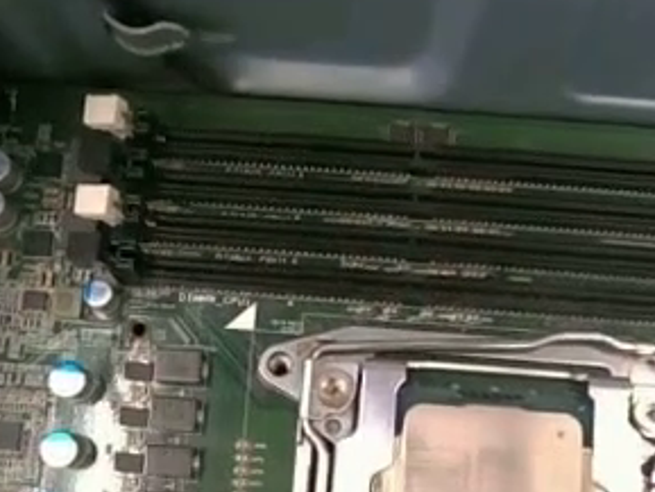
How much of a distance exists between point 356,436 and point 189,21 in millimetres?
94

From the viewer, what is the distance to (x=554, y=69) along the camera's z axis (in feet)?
0.648

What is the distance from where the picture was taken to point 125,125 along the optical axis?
0.200m

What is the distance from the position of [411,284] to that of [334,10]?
0.195ft

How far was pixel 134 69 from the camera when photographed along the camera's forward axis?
21.3 centimetres

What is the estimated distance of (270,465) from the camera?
0.630 ft

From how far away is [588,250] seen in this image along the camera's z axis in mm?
202

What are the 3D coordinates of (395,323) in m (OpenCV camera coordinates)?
(0.015, 0.017, 0.200)

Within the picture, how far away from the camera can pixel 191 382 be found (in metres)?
0.192

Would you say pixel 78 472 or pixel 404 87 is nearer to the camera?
pixel 78 472

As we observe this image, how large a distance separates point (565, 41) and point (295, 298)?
0.254 feet

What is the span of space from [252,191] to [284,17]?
0.038 metres

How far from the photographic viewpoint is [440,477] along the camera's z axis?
18.4cm

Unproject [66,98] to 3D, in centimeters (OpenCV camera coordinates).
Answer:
(-6.1, -3.4, 21.7)

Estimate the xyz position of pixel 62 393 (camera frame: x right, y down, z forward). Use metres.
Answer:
(-0.056, 0.031, 0.189)

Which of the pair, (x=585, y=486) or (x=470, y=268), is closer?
(x=585, y=486)

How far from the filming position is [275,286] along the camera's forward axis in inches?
7.93

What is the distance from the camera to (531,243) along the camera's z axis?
0.203 meters

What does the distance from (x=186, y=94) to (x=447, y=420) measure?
0.096 m

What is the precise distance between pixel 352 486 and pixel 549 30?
100 mm
